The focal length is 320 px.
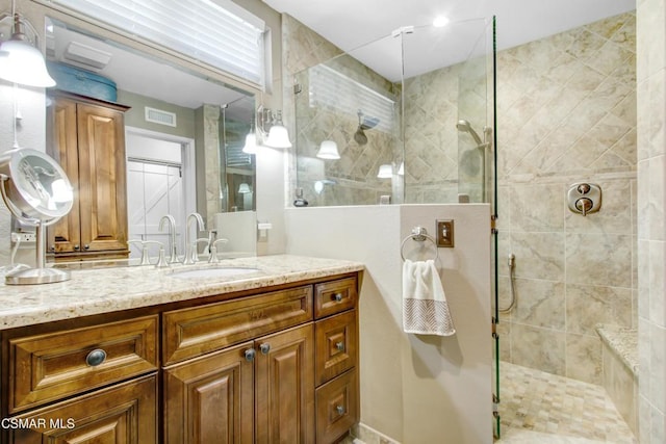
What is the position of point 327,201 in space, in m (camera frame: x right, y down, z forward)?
(-0.04, -0.14, 2.21)

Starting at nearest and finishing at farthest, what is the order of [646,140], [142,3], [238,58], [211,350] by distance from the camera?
[211,350] → [646,140] → [142,3] → [238,58]

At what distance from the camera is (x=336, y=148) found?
2.41 metres

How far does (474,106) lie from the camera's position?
1.94 metres

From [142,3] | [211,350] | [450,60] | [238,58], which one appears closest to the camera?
[211,350]

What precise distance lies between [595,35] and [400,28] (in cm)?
136

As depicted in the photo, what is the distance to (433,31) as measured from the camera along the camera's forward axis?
6.68ft

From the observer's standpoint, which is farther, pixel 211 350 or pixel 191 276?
pixel 191 276

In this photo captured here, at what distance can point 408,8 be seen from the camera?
211cm

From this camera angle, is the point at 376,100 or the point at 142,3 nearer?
the point at 142,3

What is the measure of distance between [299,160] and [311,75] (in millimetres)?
613

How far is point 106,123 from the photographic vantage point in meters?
1.42

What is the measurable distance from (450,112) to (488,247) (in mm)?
1478

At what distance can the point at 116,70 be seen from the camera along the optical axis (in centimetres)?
145

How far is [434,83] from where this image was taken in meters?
2.61

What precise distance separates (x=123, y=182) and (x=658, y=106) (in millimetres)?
2176

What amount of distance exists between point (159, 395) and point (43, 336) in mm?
349

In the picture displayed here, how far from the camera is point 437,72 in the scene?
253cm

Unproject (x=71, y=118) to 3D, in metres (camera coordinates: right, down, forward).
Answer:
(-1.07, -0.43, 1.30)

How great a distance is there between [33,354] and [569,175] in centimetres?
289

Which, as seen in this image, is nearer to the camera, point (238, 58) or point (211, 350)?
point (211, 350)

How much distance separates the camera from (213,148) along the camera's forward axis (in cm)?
181

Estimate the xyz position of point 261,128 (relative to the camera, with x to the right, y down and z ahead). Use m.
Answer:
(-0.45, -0.60, 2.03)
